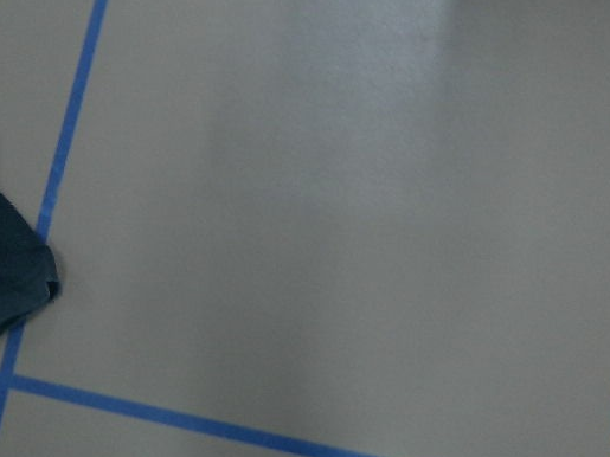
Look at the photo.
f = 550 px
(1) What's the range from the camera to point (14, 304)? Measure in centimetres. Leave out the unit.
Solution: 36.7
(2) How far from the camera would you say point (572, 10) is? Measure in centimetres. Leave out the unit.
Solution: 38.9
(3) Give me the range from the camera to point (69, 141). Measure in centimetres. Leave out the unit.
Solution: 38.7
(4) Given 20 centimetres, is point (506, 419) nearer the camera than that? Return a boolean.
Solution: false
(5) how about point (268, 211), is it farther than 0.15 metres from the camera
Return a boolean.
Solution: true
